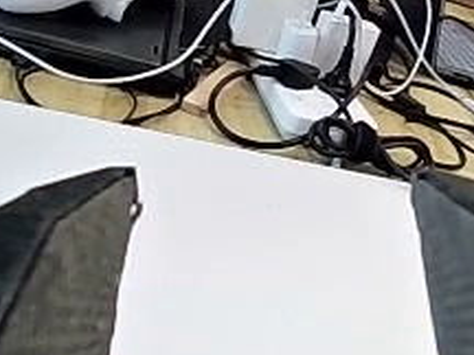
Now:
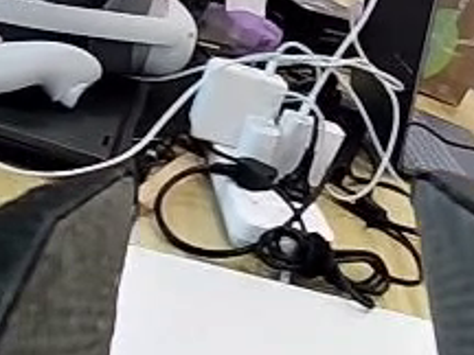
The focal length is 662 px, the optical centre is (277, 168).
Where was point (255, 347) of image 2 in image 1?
[317, 221]
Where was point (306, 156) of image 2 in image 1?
[345, 54]
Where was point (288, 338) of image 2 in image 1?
[346, 214]
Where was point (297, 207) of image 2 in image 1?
[341, 100]
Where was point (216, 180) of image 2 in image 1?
[260, 82]
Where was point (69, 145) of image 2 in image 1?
[123, 54]
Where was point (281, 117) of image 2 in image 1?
[318, 18]
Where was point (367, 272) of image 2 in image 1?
[412, 157]
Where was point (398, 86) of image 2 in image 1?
out of view
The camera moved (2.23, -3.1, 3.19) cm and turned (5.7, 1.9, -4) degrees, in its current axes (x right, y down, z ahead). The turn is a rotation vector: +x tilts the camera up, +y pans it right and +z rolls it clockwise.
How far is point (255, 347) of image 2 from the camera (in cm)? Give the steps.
In image 1: (317, 221)
Lens distortion: small
With the camera's turn undone = (317, 221) rotated by (-5.7, -1.9, 4) degrees = (289, 290)
Shift in y = 290 − 347 = -57 px
Pixels from centre = 290 − 168 = 122 px
Depth = (focal length × move down − pixels from centre × move ahead) / shift = (662 × (-3.1) − 122 × 3.19) / (-57) = (-2052.2 − 389.18) / (-57) = -2441.38 / (-57) = 42.8 cm
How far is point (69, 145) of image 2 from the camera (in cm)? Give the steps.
In image 1: (123, 54)
Lens distortion: small
With the camera's turn undone = (123, 54) rotated by (-5.7, -1.9, 4) degrees = (108, 109)
Shift in x = 108 − 69 = 39 px
Pixels from centre = 108 − 277 = -169 px
Depth = (focal length × move right − pixels from centre × move ahead) / shift = (662 × 2.23 − (-169) × 3.19) / 39 = (1476.26 − (-539.11)) / 39 = 2015.37 / 39 = 51.7 cm
